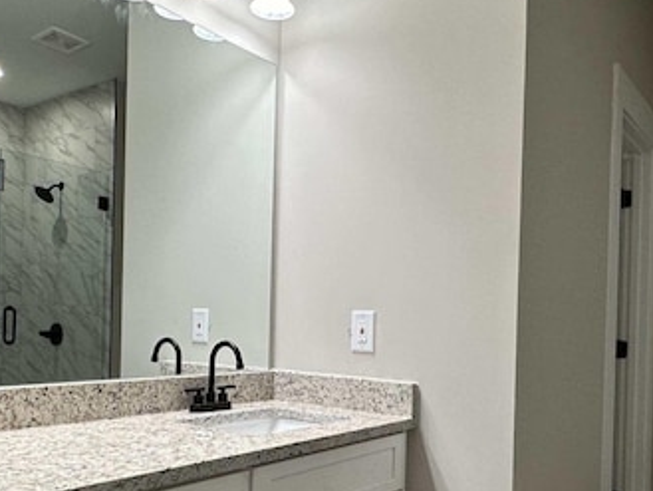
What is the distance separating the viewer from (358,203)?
2.10 meters

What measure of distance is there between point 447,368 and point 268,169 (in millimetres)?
927

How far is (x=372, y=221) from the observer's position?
206 centimetres

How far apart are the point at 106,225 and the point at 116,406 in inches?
20.1

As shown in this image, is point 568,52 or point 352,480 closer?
point 352,480

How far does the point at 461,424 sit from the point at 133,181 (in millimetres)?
1192

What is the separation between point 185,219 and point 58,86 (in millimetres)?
597

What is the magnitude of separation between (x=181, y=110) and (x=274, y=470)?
1245mm

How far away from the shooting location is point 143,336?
1.96 m

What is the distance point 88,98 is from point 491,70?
3.61ft

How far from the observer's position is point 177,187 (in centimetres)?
218

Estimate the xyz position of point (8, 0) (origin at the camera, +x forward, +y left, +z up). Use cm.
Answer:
(164, 77, 58)

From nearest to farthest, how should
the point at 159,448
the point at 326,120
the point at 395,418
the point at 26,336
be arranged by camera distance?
the point at 159,448
the point at 26,336
the point at 395,418
the point at 326,120

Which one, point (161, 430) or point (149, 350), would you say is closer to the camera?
point (161, 430)

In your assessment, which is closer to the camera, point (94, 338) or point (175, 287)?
point (94, 338)

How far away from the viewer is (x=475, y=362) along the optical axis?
5.94ft

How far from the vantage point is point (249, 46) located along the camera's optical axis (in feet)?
7.42

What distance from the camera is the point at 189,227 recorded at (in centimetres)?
219

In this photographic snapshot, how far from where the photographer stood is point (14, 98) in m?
1.62

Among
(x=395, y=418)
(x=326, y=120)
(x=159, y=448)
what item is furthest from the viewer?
(x=326, y=120)

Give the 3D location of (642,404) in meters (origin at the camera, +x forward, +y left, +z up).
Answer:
(3.08, -1.46, -0.74)

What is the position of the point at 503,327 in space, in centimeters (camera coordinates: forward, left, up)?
(178, -47, -22)

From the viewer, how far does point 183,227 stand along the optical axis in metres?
2.17
